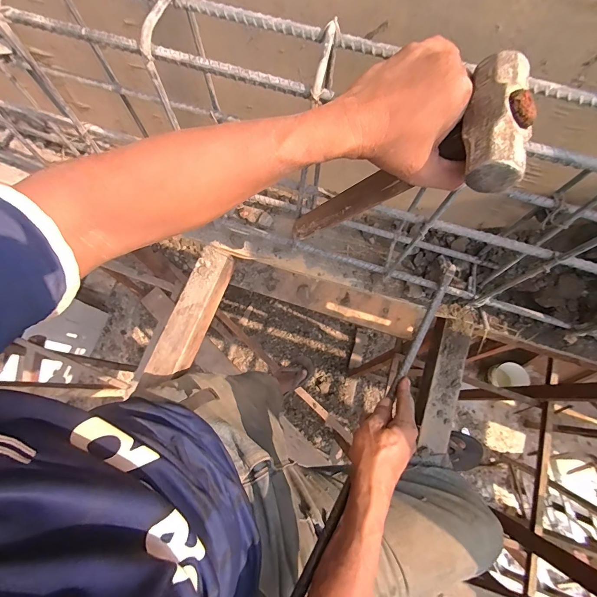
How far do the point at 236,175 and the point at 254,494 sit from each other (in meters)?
0.403

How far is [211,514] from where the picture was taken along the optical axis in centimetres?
34.3

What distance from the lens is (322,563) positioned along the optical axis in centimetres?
35.7

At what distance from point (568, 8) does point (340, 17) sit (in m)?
0.213

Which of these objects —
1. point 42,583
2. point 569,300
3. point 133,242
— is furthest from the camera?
point 569,300

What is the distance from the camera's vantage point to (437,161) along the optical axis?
0.914 ft

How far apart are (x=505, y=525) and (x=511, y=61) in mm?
1945

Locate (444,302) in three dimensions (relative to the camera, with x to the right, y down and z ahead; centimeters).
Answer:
(26.4, 0.7, 62.3)

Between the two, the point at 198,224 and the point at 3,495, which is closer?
the point at 3,495

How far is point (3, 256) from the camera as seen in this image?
214 millimetres

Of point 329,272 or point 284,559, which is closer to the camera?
point 284,559

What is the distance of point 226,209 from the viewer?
0.992ft

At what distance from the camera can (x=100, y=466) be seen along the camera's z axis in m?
0.267

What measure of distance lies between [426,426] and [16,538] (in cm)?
55.1

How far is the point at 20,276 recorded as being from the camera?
221mm

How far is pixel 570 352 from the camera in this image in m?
0.606

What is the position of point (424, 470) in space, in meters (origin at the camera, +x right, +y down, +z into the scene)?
(0.199, 0.272, 0.546)

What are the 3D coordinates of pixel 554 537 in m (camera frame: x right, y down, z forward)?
(1.278, 1.196, 1.724)

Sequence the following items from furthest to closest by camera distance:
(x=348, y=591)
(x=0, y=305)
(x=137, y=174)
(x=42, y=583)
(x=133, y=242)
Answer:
(x=348, y=591)
(x=133, y=242)
(x=137, y=174)
(x=0, y=305)
(x=42, y=583)

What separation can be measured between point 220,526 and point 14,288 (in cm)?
28.7

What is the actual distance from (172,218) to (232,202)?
51mm

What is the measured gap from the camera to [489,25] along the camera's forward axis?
13.30 inches

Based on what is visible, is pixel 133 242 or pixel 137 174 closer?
pixel 137 174
